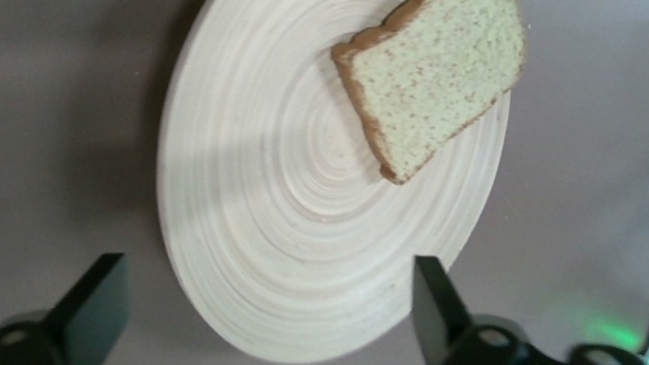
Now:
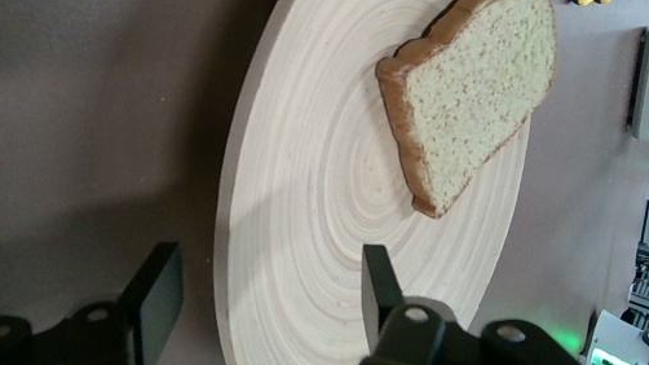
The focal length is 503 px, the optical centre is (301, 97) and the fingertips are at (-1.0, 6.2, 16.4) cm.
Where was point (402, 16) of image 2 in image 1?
[356, 7]
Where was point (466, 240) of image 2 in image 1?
[440, 208]
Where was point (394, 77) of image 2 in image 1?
[342, 59]
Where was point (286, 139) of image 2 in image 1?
[231, 105]
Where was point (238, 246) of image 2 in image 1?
[177, 183]
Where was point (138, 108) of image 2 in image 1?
[115, 79]
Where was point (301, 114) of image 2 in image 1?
[248, 87]
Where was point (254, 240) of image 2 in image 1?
[199, 182]
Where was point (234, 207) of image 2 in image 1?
[170, 151]
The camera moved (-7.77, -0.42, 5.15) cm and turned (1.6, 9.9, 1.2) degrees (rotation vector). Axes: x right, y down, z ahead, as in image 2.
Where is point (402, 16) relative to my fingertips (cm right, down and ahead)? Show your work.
Same point in image 1: (356, 7)
Lens distortion: small
With the camera's turn undone = (356, 7) rotated by (-1.6, -9.9, -1.2) degrees = (267, 22)
Parallax in x = 267 - 402 = -135 px
Pixels from centre = 267 - 301 = -34 px
Depth = (focal length * move right - pixels from centre * move ahead) / parallax = (503 * (-7.77) - (-34) * 5.15) / (-135) = (-3908.31 - (-175.1)) / (-135) = -3733.21 / (-135) = 27.7 cm
Right of the camera = (x - centre x) * depth / focal length = (402 - 301) * 27.7 / 503 = 5.6 cm
Down from the camera = (y - centre y) * depth / focal length = (16 - 97) * 27.7 / 503 = -4.5 cm
From the fingertips = (right, down, depth) - fingertips = (5.6, -4.5, 27.7) - (-1.0, 6.2, 16.4) = (6.6, -10.7, 11.3) cm
Between the fingers? no
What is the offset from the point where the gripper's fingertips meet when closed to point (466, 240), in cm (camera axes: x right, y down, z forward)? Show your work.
Same point in image 1: (440, 208)
Lens distortion: small
With the camera's turn undone = (440, 208) rotated by (-1.6, -9.9, -1.2) degrees = (353, 217)
Parallax in x = 353 - 466 = -113 px
Pixels from centre = 353 - 301 = 52 px
Depth = (focal length * move right - pixels from centre * move ahead) / parallax = (503 * (-7.77) - 52 * 5.15) / (-113) = (-3908.31 - 267.8) / (-113) = -4176.11 / (-113) = 37.0 cm
Right of the camera = (x - centre x) * depth / focal length = (466 - 301) * 37.0 / 503 = 12.1 cm
Down from the camera = (y - centre y) * depth / focal length = (240 - 97) * 37.0 / 503 = 10.5 cm
From the fingertips = (right, down, depth) - fingertips = (12.1, 10.5, 37.0) - (-1.0, 6.2, 16.4) = (13.1, 4.3, 20.6) cm
Between the fingers? no
